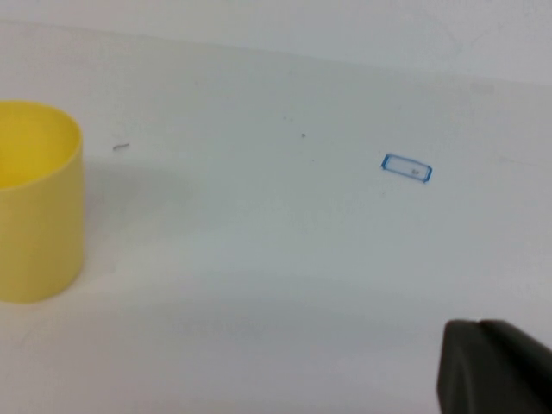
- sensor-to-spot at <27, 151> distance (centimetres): 29.8
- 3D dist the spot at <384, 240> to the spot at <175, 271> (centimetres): 14.4
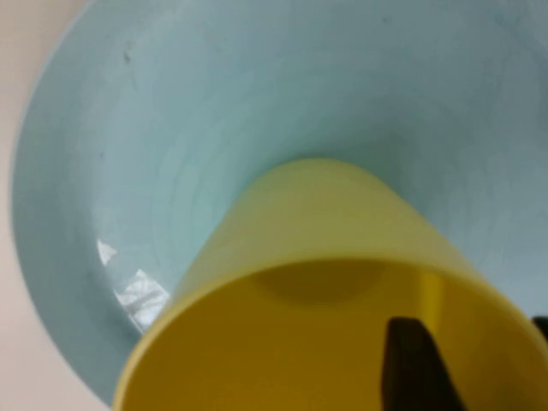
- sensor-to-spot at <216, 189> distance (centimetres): 17.8
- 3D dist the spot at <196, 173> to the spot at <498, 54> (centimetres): 10.1
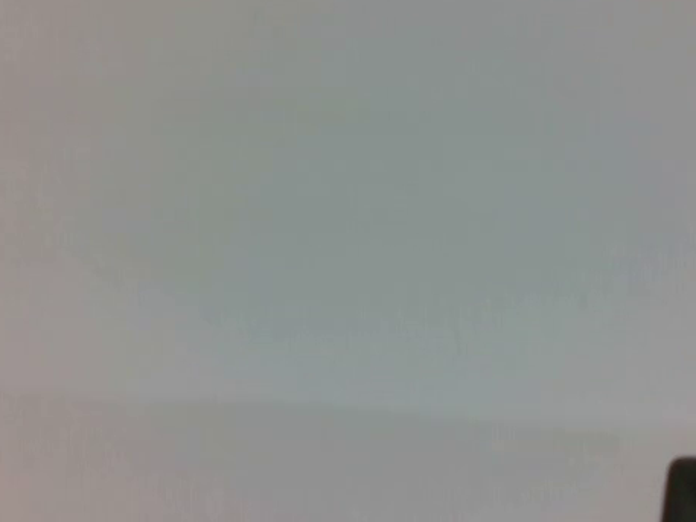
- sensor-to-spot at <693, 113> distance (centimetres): 56.8
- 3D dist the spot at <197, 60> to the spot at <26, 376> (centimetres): 25.8
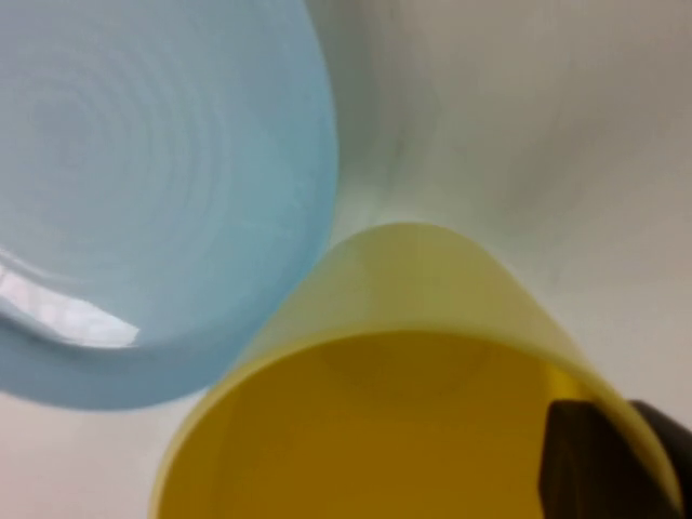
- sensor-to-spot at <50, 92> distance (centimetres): 22.5
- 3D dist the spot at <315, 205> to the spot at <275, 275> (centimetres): 3.1
